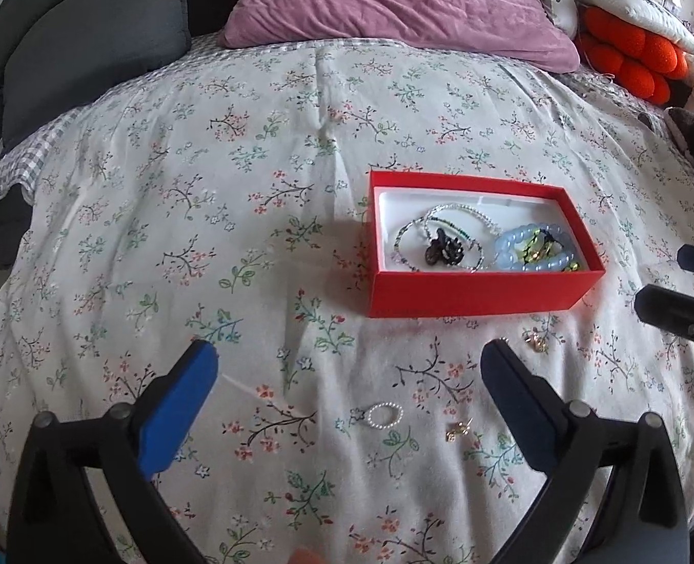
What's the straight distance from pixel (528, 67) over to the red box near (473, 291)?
55.9 centimetres
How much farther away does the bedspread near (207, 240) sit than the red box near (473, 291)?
6.2 centimetres
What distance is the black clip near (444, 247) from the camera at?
19.5 centimetres
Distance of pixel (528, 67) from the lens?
43.7 centimetres
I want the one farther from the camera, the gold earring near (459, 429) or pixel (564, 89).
Pixel (564, 89)
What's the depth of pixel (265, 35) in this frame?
45.3 centimetres
